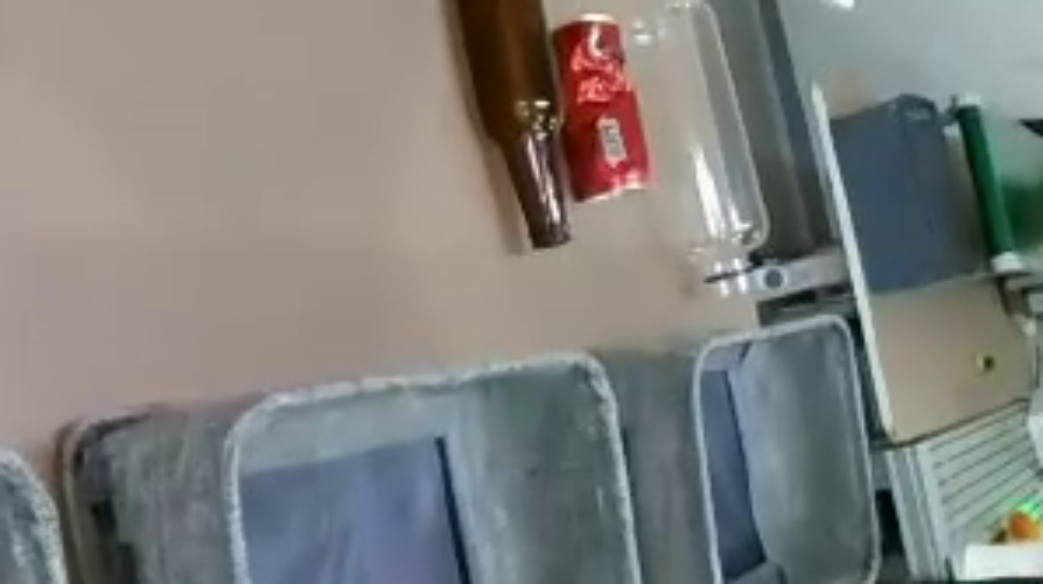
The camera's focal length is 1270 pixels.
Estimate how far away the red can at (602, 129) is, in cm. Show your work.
Physical size: about 12.8 cm
Edge pixels: (580, 18), (615, 193)
Apparent size = sqrt((615 - 580)^2 + (193 - 18)^2) = 178 px
Depth = focal length * physical size / apparent size = 1270 * 12.8 / 178 = 91.3 cm
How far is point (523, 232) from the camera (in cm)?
84.4
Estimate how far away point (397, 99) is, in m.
0.744
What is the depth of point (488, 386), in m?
0.673
